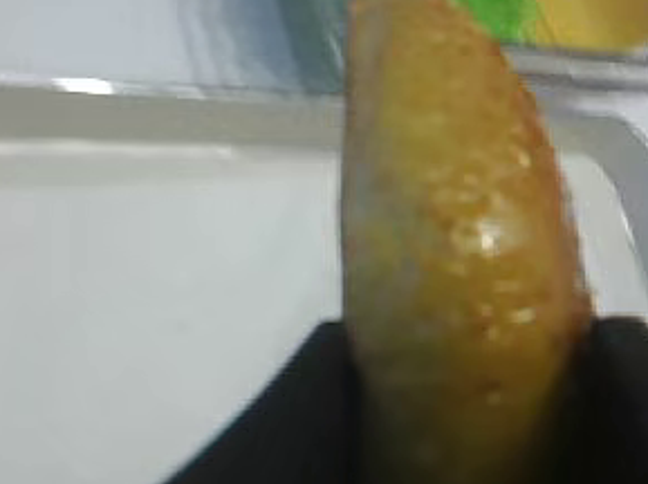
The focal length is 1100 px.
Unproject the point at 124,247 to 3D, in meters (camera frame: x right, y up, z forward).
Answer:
(-0.062, -0.001, 0.361)

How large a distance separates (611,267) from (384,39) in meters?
0.409

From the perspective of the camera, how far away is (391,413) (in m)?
0.104

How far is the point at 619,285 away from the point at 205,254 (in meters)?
0.220

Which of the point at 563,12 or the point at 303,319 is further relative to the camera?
the point at 563,12

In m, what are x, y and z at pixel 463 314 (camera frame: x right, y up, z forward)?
(0.013, -0.007, 0.102)

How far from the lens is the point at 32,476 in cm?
31.6

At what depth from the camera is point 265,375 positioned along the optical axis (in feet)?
1.217

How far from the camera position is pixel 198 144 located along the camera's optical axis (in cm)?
39.2

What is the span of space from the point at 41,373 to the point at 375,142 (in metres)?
0.239

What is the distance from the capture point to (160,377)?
34.9 centimetres

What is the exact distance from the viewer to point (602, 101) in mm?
548

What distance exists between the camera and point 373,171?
0.358 feet

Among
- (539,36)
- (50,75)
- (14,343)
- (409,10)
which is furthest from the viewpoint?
(539,36)

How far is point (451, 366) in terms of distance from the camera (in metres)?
0.102

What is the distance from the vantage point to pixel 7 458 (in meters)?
0.315

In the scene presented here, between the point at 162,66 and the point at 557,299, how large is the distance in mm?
313

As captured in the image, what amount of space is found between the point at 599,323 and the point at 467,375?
0.021 m

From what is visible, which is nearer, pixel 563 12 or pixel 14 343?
pixel 14 343

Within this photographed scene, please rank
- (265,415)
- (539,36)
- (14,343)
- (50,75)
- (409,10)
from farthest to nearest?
1. (539,36)
2. (50,75)
3. (14,343)
4. (409,10)
5. (265,415)

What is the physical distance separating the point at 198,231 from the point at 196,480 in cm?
29.5

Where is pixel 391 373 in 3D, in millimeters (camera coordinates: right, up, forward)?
(6, -12, 103)
